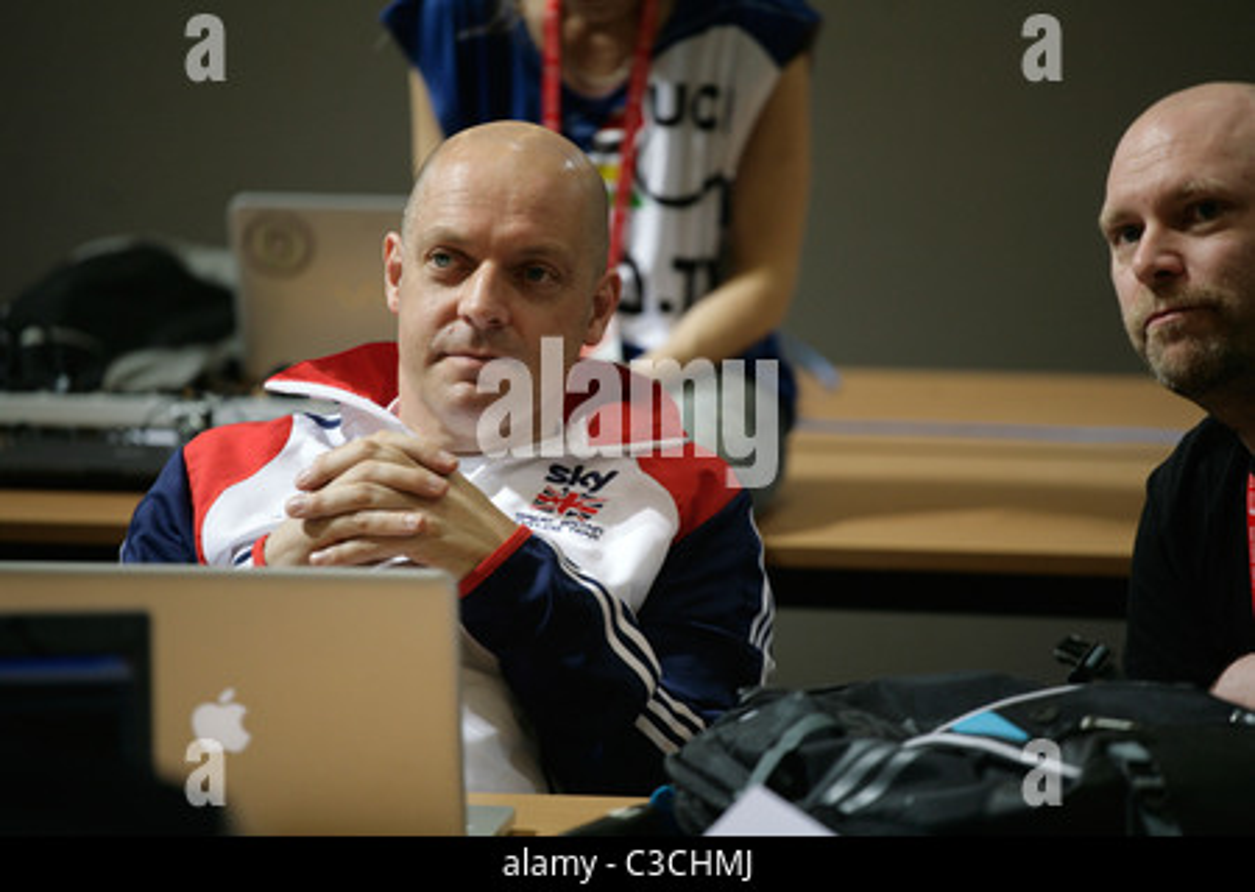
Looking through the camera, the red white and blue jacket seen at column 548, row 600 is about seven feet away.
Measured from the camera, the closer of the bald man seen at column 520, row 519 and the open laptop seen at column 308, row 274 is the bald man.
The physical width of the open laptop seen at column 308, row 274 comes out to one foot.
